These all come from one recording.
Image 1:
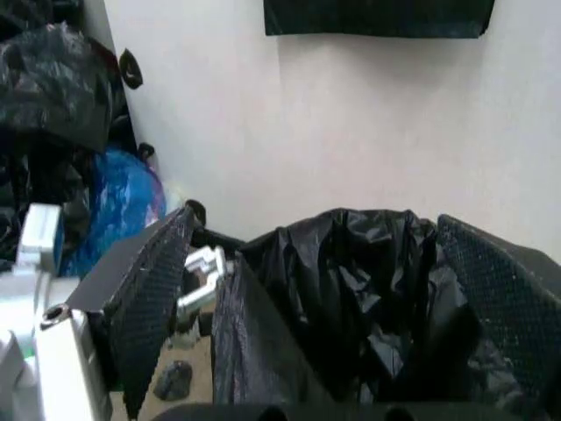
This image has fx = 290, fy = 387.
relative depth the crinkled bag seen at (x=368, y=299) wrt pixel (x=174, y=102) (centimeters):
-32.1
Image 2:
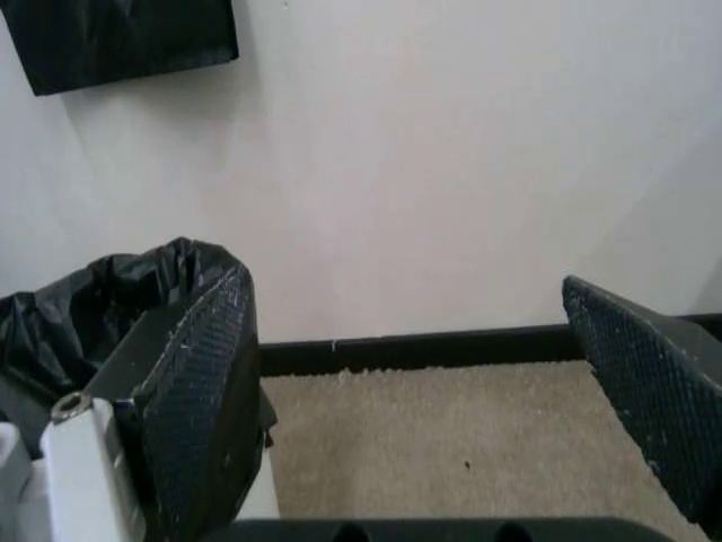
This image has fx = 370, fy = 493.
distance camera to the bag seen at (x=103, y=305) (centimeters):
38.4
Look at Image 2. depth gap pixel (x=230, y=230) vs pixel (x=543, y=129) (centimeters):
10.5
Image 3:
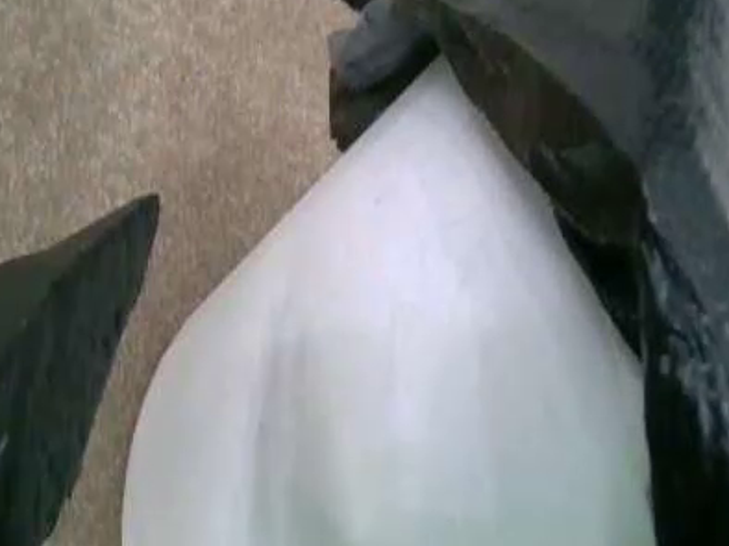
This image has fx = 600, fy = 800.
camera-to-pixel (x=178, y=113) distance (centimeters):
36.4
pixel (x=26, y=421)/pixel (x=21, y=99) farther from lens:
pixel (x=21, y=99)
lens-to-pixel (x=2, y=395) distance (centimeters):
7.5
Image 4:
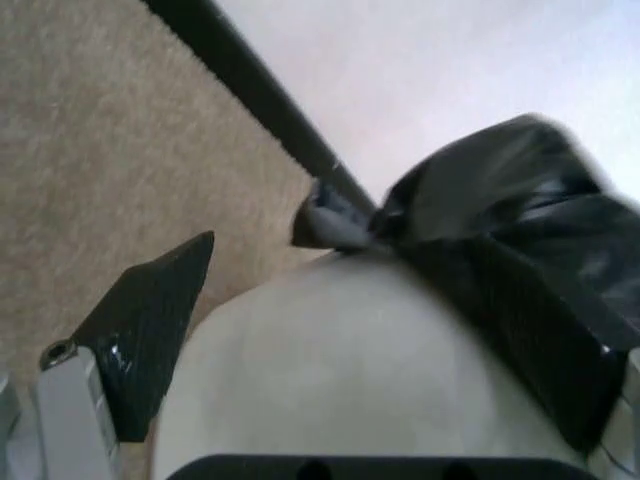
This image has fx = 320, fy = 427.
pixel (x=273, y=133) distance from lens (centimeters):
45.8
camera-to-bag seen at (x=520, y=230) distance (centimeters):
12.2
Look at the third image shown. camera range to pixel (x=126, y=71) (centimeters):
34.6
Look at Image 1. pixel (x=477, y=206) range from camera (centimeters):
43.9
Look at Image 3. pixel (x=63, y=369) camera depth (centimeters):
9.0
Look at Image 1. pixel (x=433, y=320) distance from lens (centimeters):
28.1
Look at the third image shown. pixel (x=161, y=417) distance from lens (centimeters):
26.4
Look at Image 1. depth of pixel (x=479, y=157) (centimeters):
41.4
